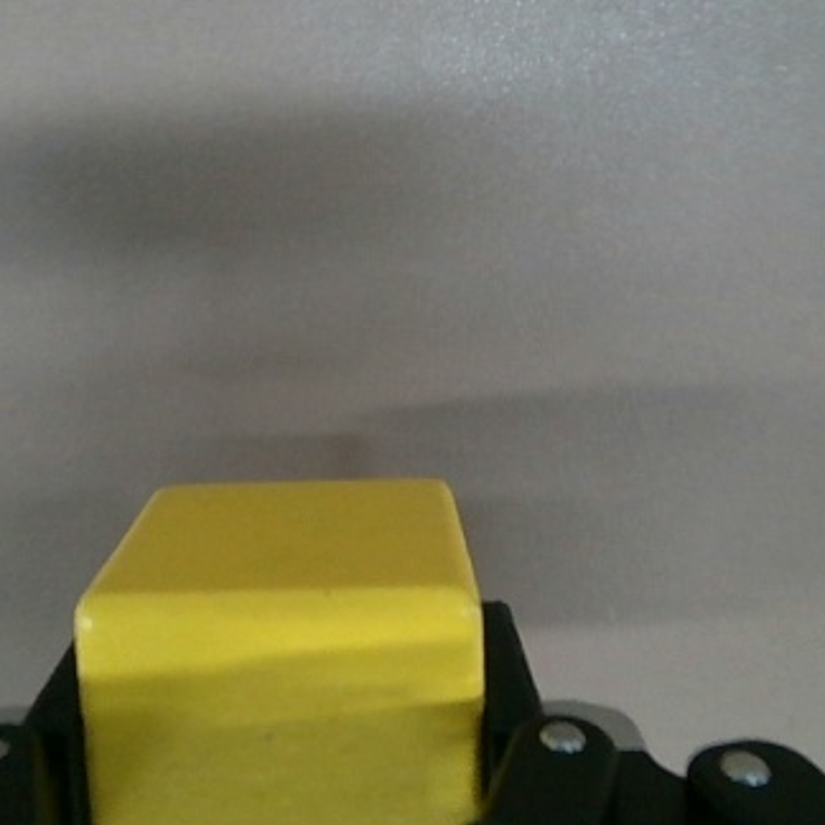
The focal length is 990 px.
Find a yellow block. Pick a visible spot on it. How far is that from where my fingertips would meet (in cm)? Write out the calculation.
Where the fingertips would meet: pixel (300, 650), depth ≈ 16.4 cm
Yellow block: pixel (283, 632), depth ≈ 12.0 cm
Forward = object depth - fingertip depth = 12.0 - 16.4 = -4.4 cm
Right of the fingertips ≈ 0.1 cm
Down from the fingertips ≈ -1.8 cm
Straight-line distance = sqrt(forward^2 + right^2 + down^2) = sqrt((-4.4)^2 + 0.1^2 + (-1.8)^2) = 4.8 cm
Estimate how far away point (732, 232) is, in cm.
18.8
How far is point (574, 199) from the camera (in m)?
0.187
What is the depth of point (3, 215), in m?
0.188
